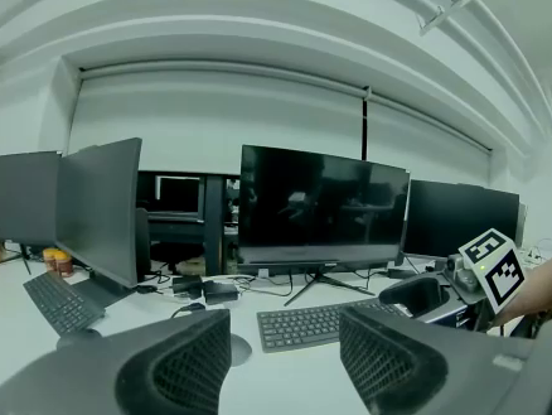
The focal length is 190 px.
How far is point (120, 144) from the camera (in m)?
0.335
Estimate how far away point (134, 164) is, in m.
0.327
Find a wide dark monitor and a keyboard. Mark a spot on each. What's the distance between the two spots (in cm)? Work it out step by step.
Wide dark monitor: pixel (311, 211), depth ≈ 58.5 cm
Keyboard: pixel (298, 328), depth ≈ 42.7 cm
Difference across the image ≈ 29.5 cm
Depth difference = 58.5 − 42.7 = 15.8 cm
Total distance = √(difference across the image² + depth difference²) = √(29.5² + 15.8²) = 33.5 cm
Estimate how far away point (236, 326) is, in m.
0.435
